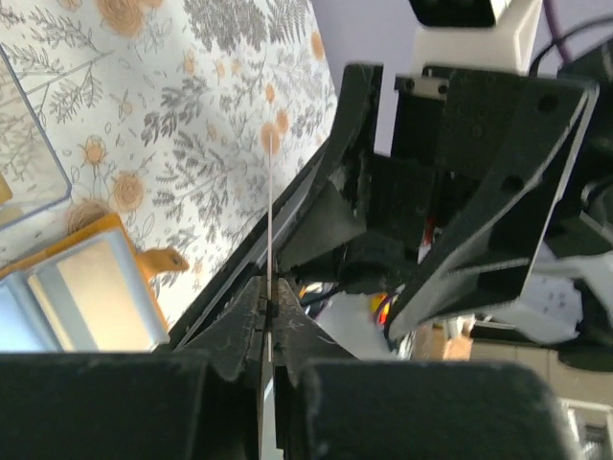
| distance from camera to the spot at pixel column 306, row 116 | 0.573 metres |
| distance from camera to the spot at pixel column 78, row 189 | 0.266 metres |
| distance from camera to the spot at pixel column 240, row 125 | 0.436 metres |
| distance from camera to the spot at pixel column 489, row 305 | 0.199 metres |
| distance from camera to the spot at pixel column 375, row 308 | 0.799 metres |
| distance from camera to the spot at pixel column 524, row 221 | 0.190 metres |
